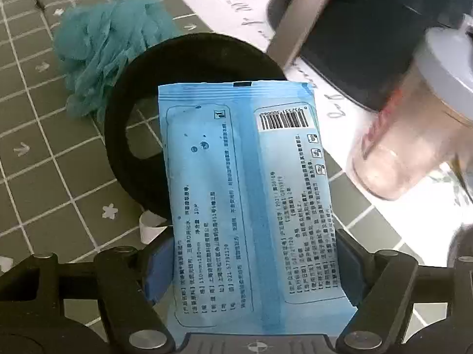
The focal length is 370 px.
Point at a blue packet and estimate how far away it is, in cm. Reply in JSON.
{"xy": [243, 153], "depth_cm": 14.2}
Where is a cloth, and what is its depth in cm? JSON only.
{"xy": [96, 38], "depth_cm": 27.2}
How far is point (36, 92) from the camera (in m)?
0.32
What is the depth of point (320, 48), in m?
0.42
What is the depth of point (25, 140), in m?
0.29
